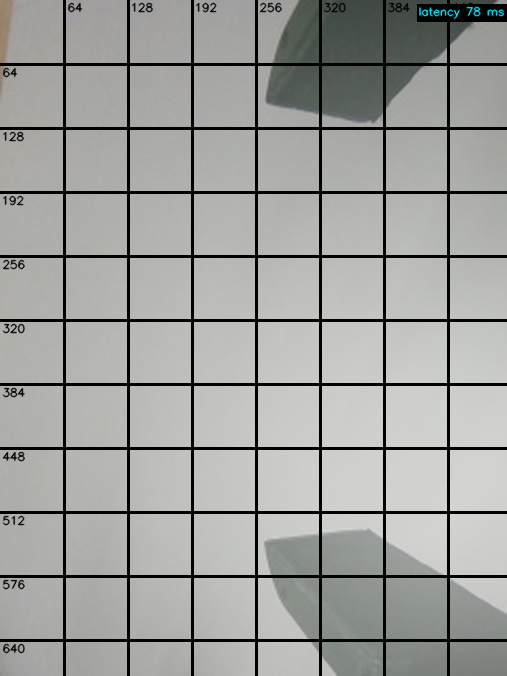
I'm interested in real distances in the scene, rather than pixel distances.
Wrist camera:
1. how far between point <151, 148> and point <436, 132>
roughly 14.4 cm
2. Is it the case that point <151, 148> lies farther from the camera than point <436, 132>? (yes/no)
yes
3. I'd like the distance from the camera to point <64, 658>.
roughly 29.6 cm
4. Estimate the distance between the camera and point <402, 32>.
roughly 7.5 cm
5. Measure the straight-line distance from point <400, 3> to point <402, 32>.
roughly 0.5 cm
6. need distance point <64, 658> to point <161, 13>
roughly 38.8 cm
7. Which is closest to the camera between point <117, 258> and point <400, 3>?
point <400, 3>
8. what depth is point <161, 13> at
roughly 23.0 cm
